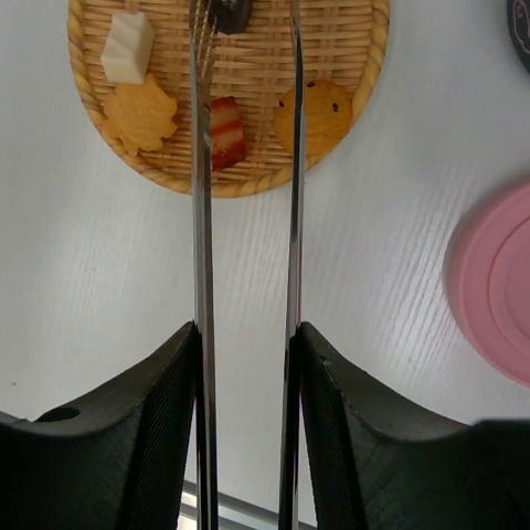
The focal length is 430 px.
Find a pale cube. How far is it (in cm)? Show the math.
Pixel: (127, 46)
Opposite edges: (106, 42), (151, 53)
Size in pixels = √((151 - 106)² + (53 - 42)²) = 46 px
True size ≈ 2.4 cm
Depth = focal length · true size / size in pixels = 430 · 2.4 / 46 = 22.4 cm
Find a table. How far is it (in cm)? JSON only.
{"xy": [4, 254], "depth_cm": 30.5}
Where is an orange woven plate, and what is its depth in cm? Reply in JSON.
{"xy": [93, 83], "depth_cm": 25.1}
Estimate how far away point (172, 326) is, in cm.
29.1
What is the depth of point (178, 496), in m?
0.101
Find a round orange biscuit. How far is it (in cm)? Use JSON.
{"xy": [315, 114], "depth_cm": 22.4}
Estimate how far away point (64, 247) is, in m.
0.295
